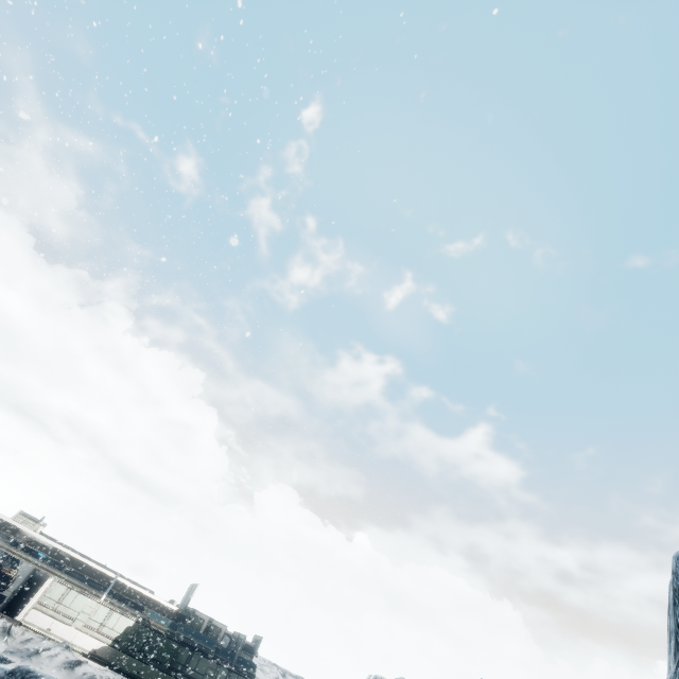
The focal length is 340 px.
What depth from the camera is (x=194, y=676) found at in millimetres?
26719

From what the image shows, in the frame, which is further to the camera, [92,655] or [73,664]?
[92,655]

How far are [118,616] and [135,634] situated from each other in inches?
75.2

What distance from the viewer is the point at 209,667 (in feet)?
89.9

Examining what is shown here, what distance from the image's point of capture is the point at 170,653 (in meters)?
26.7

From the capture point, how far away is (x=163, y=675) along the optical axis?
25.9 meters

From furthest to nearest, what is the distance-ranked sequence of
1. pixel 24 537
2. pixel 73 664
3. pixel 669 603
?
pixel 24 537, pixel 73 664, pixel 669 603

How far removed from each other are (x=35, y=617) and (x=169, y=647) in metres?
9.71

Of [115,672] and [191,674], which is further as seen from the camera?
[191,674]

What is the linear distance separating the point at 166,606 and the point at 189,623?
8.42 feet

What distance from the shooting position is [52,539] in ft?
102

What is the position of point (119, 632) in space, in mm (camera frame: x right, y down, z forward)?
(-16758, 22331, 25844)

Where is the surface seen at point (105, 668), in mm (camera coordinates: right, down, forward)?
(-16850, 23727, 24453)

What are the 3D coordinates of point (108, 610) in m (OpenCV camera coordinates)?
(-17.77, 20.87, 26.14)

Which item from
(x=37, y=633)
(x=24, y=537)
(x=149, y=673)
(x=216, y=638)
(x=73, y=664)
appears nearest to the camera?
(x=73, y=664)

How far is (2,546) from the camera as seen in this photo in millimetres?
25328

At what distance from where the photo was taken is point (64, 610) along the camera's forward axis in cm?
2500

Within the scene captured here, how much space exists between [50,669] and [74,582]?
6.80 metres

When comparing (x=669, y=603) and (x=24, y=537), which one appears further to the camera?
(x=24, y=537)

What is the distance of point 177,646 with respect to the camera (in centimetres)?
2708

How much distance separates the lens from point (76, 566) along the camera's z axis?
28.1 meters

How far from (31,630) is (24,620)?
2.81 ft

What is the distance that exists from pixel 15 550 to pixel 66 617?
6400mm
